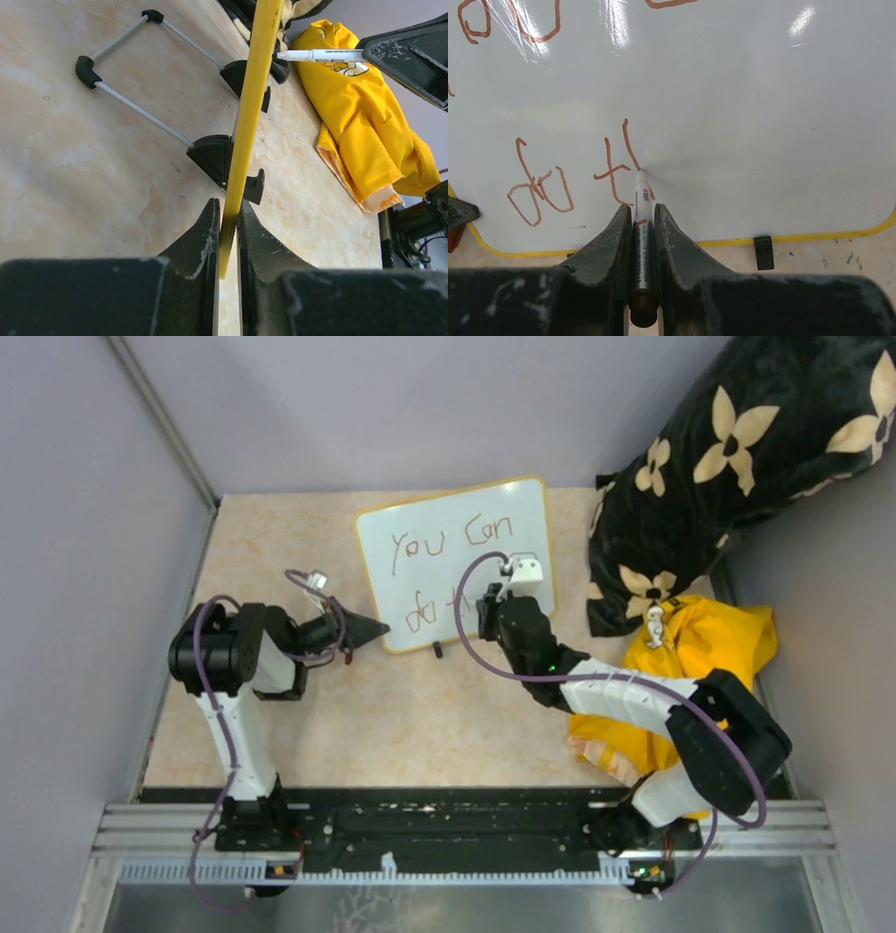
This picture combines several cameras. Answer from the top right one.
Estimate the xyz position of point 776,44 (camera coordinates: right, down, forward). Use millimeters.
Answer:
(58, -69, 173)

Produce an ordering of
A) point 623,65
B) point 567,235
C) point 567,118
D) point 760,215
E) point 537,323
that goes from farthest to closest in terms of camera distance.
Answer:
point 567,235 > point 760,215 > point 567,118 > point 623,65 > point 537,323

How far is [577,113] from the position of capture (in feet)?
0.668

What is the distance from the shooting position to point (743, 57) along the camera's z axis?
17.8 cm

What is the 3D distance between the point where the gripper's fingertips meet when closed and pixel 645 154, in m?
0.074

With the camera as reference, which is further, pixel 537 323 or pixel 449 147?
pixel 449 147

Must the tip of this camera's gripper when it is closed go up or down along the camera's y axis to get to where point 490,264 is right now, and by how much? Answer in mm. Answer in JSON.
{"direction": "down", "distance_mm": 81}

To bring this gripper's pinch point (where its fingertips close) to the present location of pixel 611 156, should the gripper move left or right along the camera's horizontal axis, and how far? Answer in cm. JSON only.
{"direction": "left", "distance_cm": 3.1}

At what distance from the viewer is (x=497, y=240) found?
0.269 meters

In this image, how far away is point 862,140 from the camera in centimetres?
19.6

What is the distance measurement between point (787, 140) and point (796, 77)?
0.133ft

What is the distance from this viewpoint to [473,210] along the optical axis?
0.250 metres

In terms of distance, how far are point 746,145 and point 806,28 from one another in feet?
0.244

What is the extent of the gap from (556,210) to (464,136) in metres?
0.090

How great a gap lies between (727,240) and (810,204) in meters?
0.068

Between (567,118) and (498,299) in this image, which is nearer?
(498,299)

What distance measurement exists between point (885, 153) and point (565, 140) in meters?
0.213

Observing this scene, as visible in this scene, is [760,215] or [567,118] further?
[760,215]

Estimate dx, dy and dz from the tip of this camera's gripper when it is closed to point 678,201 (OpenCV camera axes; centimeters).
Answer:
(1.7, 0.4, 8.4)

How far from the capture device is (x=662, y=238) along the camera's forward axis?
0.334 feet

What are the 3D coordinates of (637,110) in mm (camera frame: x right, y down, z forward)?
(-23, -38, 199)

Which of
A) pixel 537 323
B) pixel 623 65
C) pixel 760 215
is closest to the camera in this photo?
pixel 537 323

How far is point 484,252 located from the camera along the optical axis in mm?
315

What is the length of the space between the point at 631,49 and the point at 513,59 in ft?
0.255

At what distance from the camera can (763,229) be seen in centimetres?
23.7

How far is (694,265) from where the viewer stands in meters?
0.080

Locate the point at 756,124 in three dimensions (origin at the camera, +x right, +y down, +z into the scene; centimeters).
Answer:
(5.3, -2.7, 19.7)
